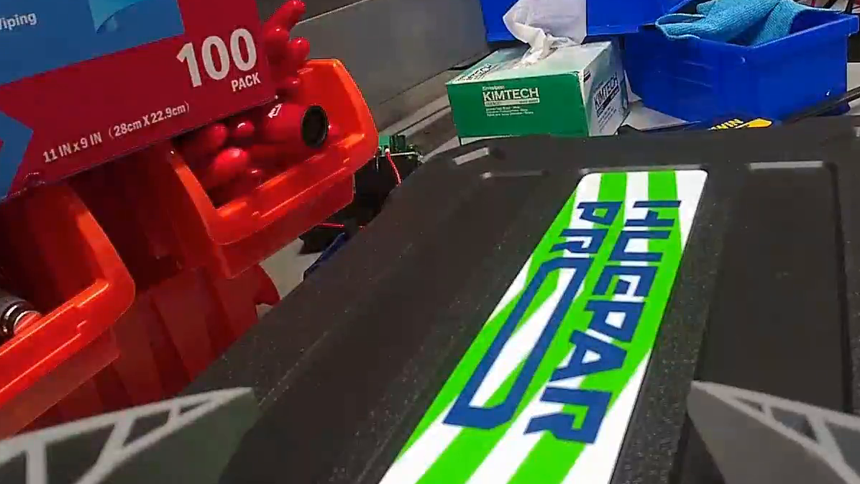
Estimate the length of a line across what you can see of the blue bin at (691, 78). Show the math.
True size ~ 18.3 cm
Edge pixels: (629, 84), (847, 56)
Apparent size = sqrt((847 - 629)**2 + (84 - 56)**2) = 220 px
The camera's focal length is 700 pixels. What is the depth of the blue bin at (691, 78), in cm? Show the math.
Distance from the camera = focal length * true size / apparent size = 700 * 18.3 / 220 = 58.2 cm
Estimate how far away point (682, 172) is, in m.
0.22
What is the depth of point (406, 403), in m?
0.14
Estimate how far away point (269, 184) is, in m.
0.30
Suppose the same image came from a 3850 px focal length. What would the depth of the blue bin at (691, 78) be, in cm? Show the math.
Distance from the camera = focal length * true size / apparent size = 3850 * 18.3 / 220 = 320.2 cm
